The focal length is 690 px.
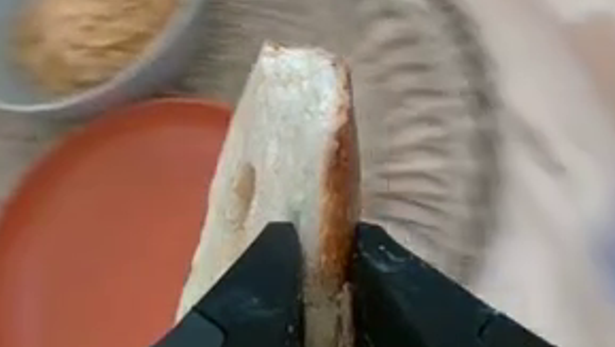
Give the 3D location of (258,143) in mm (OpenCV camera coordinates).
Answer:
(-9, -5, 121)

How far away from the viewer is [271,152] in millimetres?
116

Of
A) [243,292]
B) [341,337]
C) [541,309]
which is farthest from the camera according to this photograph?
[541,309]

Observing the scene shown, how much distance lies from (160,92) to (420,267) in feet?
1.049

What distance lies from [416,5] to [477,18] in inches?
1.44

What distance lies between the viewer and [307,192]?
0.355 feet

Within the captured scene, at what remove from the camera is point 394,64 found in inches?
15.64

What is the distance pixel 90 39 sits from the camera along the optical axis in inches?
15.69

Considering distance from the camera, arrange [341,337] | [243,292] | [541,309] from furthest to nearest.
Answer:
[541,309] → [341,337] → [243,292]

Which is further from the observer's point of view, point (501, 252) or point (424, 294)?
point (501, 252)

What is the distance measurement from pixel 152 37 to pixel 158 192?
0.092 meters

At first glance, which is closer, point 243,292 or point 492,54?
point 243,292

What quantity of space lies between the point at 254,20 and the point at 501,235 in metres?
0.195

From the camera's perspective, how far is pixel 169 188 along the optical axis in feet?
1.273

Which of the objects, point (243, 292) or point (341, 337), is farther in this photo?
point (341, 337)

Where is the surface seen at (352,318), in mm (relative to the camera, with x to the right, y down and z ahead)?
(6, 21, 101)

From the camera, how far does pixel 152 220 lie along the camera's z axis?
389mm

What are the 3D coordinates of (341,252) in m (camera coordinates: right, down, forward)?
(0.005, 0.012, 0.105)

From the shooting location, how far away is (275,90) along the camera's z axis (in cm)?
12.1

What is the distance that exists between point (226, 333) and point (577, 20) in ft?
1.240

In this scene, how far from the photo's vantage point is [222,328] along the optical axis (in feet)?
0.230

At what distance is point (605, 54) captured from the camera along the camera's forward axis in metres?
0.386

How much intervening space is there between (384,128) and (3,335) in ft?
0.755
